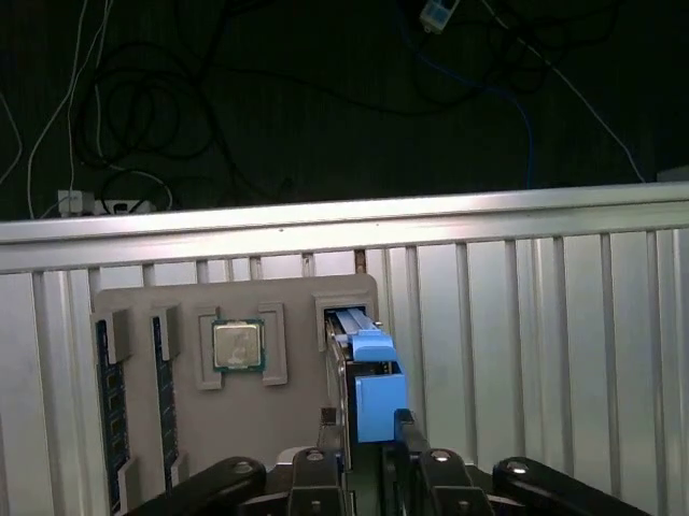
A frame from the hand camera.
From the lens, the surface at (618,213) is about 34.0 centimeters away.
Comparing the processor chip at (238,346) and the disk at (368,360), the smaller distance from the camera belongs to the disk.
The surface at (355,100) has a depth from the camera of 115.5 centimeters.
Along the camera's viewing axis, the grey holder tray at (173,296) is 30.8 centimeters out.
